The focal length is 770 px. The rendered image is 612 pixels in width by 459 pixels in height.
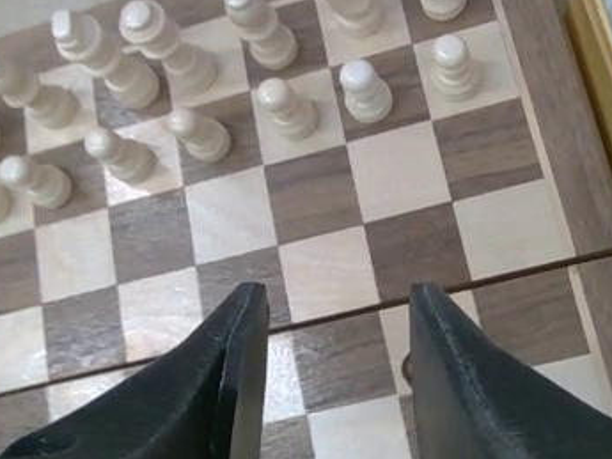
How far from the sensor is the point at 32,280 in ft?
0.948

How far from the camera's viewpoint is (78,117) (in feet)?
0.983

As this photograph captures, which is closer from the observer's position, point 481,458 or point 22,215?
point 481,458

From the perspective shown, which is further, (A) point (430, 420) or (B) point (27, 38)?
(B) point (27, 38)

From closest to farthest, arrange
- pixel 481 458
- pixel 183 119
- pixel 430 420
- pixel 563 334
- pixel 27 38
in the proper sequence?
pixel 481 458, pixel 430 420, pixel 563 334, pixel 183 119, pixel 27 38

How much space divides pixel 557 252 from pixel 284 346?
0.094m

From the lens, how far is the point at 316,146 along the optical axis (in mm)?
270

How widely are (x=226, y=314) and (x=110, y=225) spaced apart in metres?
0.173

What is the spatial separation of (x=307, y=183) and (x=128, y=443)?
19.8 centimetres

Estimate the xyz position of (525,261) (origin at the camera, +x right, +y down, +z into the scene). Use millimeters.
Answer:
(70, 10, 243)

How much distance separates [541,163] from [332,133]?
2.84 inches

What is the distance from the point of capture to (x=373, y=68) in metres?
0.244

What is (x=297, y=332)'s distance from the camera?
0.258m

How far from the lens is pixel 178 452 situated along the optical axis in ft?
0.241

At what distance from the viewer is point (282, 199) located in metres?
0.269

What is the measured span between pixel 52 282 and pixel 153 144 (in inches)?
2.46

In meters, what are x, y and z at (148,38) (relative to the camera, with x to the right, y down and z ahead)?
(-0.050, -0.061, 0.249)

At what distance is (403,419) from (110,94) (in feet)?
0.535

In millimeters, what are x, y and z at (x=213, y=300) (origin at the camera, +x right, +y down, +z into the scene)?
(-31, 24, 269)

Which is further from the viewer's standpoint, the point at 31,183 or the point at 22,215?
the point at 22,215

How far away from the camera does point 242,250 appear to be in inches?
10.60

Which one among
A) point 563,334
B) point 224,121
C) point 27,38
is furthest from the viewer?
point 27,38

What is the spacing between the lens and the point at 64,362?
0.913 ft
